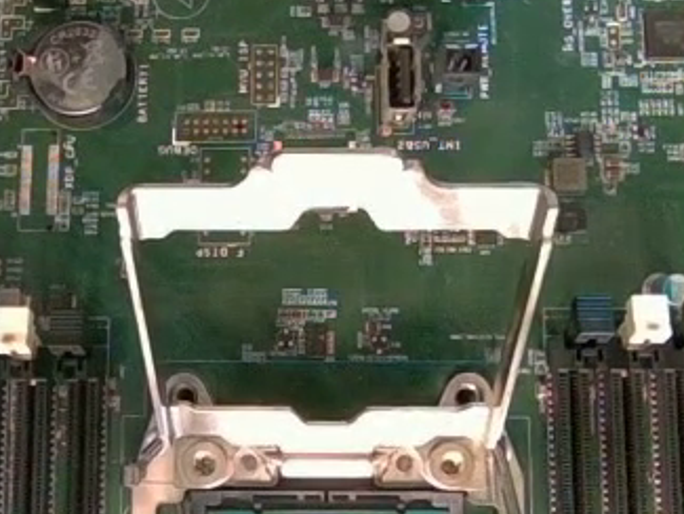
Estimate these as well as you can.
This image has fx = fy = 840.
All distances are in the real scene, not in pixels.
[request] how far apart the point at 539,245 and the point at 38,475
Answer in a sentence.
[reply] The distance is about 10.9 centimetres.
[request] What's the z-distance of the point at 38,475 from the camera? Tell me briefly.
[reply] Depth: 15.7 centimetres.
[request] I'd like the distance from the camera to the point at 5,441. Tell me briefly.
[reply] Somewhere near 15.8 centimetres.
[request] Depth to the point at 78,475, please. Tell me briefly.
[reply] Roughly 15.8 centimetres from the viewpoint.
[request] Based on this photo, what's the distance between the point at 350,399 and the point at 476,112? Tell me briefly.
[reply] Close to 6.4 centimetres.
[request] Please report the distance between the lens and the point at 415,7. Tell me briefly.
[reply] Approximately 17.7 centimetres.
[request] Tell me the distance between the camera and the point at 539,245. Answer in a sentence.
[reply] The camera is 17.1 centimetres from the point at 539,245.
